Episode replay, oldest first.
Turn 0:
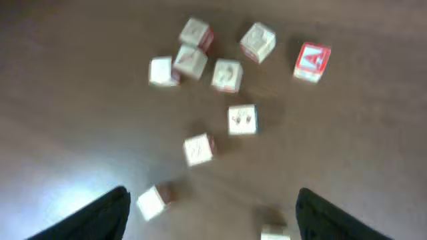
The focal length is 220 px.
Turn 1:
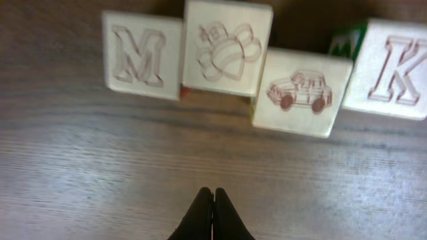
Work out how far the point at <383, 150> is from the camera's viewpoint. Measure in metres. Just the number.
0.11

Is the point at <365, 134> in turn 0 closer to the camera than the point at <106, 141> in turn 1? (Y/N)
N

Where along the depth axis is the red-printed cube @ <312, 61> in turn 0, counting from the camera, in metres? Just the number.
0.24

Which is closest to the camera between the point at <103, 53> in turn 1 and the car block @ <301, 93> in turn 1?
car block @ <301, 93> in turn 1

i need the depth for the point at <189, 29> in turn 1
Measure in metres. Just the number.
0.08

